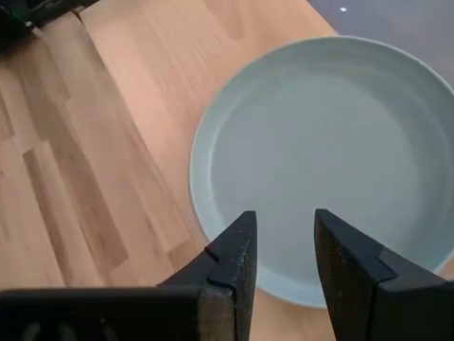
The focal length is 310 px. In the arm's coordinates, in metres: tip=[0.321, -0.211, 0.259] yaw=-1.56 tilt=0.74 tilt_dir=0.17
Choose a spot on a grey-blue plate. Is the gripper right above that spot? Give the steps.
Grey-blue plate: at (337, 162)
Going straight down, the gripper lands at: (295, 255)
Error right in the picture: about 0.033 m
Error up in the picture: about 0.066 m
Picture right, in the arm's axes = (cos(yaw), sin(yaw)) = (cos(-1.56), sin(-1.56)) = (0.011, -1.000)
Picture up, in the arm's axes = (-sin(yaw), cos(yaw)) = (1.000, 0.011)
Move = error right * picture right + error up * picture up = 0.033 * (0.011, -1.000) + 0.066 * (1.000, 0.011) = (0.066, -0.032) m
New position = tip + move = (0.321, -0.211) + (0.066, -0.032) = (0.387, -0.243) m
Distance to move = sqrt(0.066^2 + (-0.032)^2) = 0.073 m
Lined up (within 0.02 m)? 0.073 >= 0.02, so no
